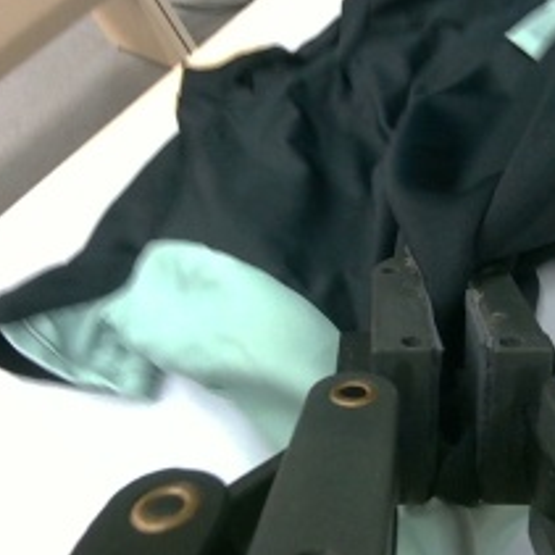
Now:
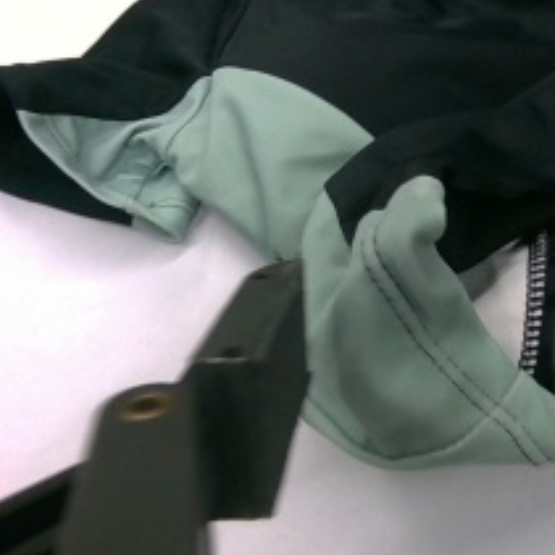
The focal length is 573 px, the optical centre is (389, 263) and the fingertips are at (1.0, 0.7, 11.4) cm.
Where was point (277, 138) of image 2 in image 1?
[201, 290]
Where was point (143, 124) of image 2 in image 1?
[102, 304]
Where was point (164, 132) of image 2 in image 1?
[115, 308]
